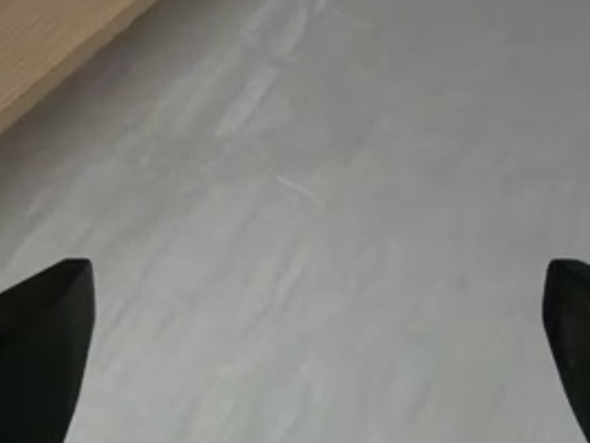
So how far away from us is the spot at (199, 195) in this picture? approximately 30.7 centimeters
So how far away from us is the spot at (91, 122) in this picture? approximately 31.5 centimeters
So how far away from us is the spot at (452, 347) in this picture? approximately 29.2 centimeters
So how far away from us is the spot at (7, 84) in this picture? approximately 25.8 centimeters
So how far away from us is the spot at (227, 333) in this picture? approximately 27.7 centimeters
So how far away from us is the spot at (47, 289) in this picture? approximately 9.1 centimeters
